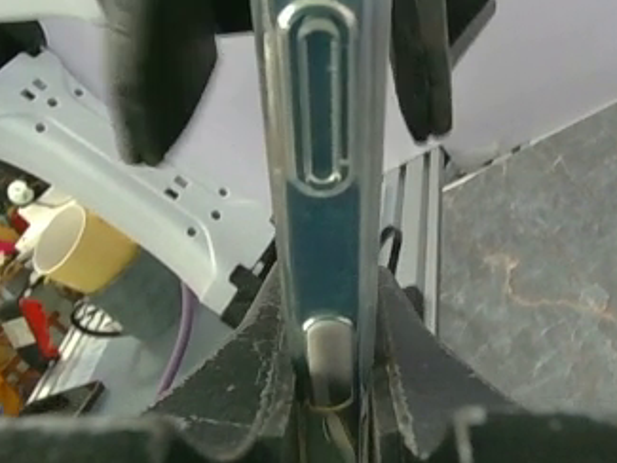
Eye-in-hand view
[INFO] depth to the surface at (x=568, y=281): 20 in
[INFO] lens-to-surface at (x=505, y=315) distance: 20 in
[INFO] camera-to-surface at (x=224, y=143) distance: 32 in
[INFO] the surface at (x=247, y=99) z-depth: 30 in
